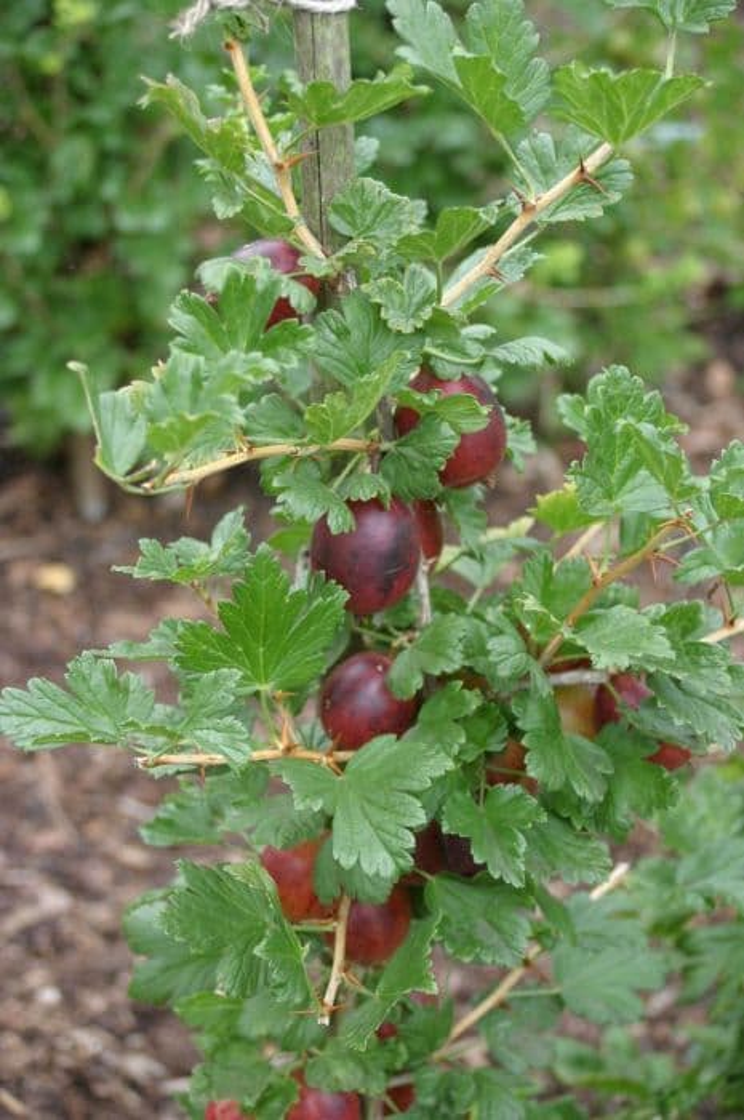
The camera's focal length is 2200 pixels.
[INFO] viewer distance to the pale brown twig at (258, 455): 44.9 cm
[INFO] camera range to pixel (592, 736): 50.7 cm
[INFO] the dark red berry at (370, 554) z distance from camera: 47.0 cm
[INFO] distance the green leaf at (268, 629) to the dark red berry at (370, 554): 2.8 cm
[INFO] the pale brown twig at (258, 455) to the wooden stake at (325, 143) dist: 7.7 cm
